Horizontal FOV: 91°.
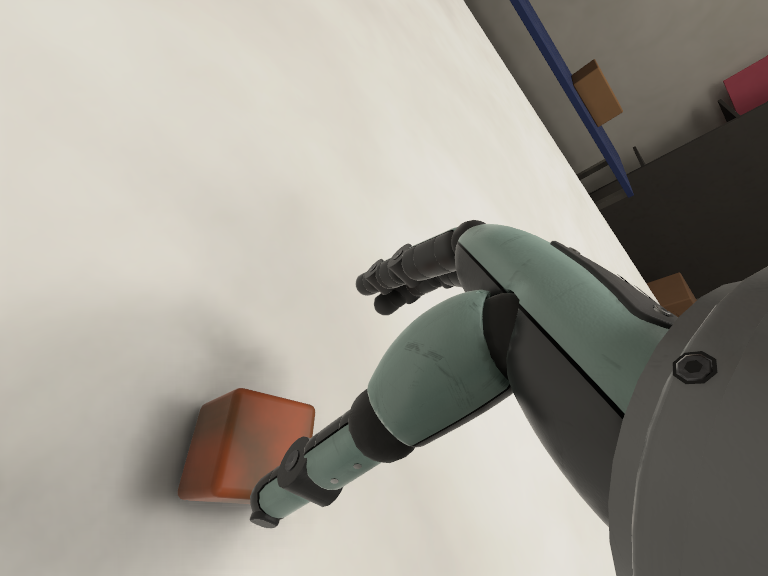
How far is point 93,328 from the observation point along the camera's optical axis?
18.0 centimetres

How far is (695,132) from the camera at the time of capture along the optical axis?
11.375ft

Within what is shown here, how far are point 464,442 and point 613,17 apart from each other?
13.392ft

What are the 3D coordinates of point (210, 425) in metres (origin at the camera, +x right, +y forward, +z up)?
(-0.081, 0.177, -0.064)

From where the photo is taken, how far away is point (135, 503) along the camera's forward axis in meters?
0.167

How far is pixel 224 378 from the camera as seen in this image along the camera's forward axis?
214 millimetres

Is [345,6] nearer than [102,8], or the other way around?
[102,8]

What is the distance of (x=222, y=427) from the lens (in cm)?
16.6

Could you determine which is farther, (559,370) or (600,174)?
(600,174)

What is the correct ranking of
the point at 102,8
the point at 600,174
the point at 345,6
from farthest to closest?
the point at 600,174 > the point at 345,6 > the point at 102,8

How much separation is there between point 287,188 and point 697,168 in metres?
3.897

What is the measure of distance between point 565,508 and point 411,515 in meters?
0.251

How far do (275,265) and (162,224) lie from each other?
0.241ft

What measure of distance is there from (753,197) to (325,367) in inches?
166.13

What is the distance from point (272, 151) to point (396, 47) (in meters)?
0.402

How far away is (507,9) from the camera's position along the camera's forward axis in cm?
328.7

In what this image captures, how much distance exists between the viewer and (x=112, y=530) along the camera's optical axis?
15.8 cm

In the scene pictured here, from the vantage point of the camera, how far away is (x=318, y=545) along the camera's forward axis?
21.5 centimetres

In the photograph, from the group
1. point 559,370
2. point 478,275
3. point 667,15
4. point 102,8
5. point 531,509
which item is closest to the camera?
point 559,370

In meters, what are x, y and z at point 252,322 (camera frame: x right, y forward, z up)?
(-0.083, 0.239, -0.022)

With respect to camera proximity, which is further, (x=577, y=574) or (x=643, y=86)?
(x=643, y=86)

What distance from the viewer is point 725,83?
10.007ft

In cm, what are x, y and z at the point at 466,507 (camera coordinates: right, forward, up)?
(6.8, 31.1, -18.0)
